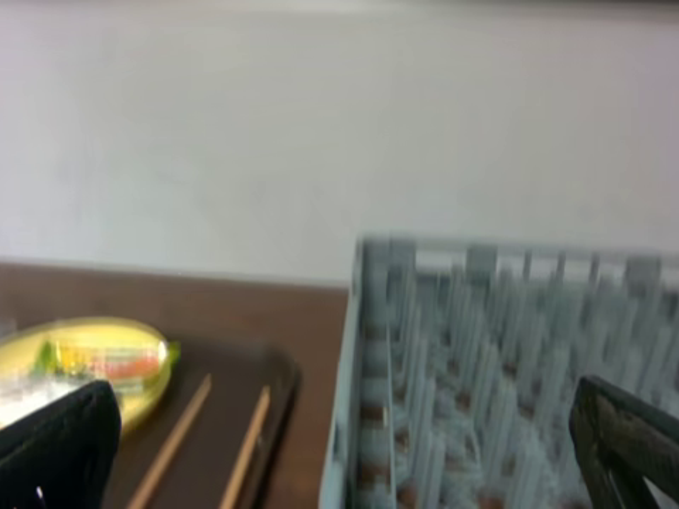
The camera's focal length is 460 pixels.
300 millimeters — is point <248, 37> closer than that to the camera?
no
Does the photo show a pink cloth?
no
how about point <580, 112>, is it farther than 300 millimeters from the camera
yes
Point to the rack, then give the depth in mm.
<525, 369>, 437 millimeters
